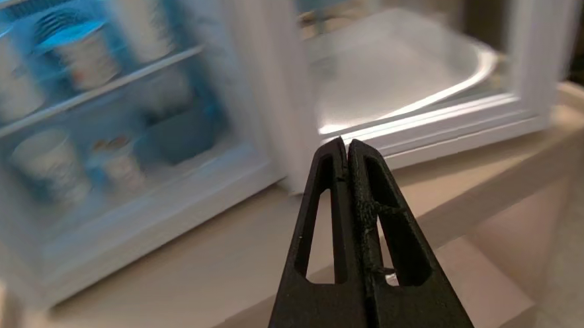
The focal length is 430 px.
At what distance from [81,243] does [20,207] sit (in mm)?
92

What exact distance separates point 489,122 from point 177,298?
0.462m

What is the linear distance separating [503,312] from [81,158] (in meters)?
0.870

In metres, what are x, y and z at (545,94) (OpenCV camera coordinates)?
(0.335, -0.092, 0.556)

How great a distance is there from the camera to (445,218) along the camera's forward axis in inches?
22.78

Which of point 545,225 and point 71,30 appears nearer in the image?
point 71,30

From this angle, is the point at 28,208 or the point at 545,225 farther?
the point at 545,225

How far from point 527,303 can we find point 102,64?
919mm

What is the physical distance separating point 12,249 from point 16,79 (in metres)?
0.195

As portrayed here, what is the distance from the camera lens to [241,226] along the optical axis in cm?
59.1

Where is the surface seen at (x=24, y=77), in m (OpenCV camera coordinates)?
(-0.311, -0.101, 0.519)

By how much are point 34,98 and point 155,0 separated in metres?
0.186

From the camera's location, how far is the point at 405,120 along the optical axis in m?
0.585

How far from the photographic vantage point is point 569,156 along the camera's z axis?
2.114 feet

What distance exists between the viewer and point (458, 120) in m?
0.567

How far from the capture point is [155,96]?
59.5 cm

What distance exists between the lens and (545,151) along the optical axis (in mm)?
603

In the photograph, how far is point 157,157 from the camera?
64.3cm

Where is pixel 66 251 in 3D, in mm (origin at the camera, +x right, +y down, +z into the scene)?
(-282, 110, 548)

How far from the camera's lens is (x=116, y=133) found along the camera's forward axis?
2.062 feet

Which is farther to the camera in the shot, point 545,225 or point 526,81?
point 545,225
